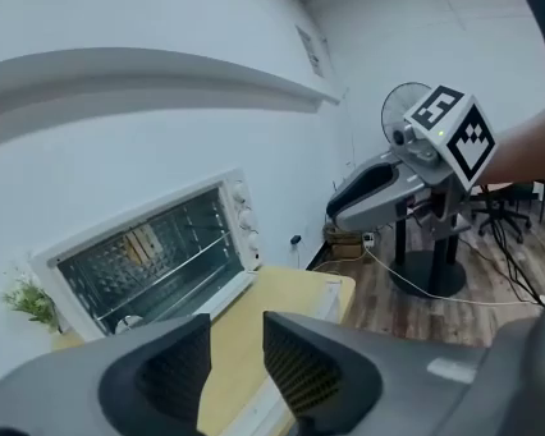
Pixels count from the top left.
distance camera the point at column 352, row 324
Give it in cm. I'd say 106.3 centimetres.
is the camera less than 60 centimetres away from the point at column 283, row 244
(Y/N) N
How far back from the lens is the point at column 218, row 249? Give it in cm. 48.1 centimetres from the camera.
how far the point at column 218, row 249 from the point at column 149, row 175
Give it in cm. My estimate is 39.2 centimetres.
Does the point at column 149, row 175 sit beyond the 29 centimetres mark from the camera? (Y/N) Y
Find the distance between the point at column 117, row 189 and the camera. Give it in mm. The camera is 494 millimetres from the point at column 117, row 189.
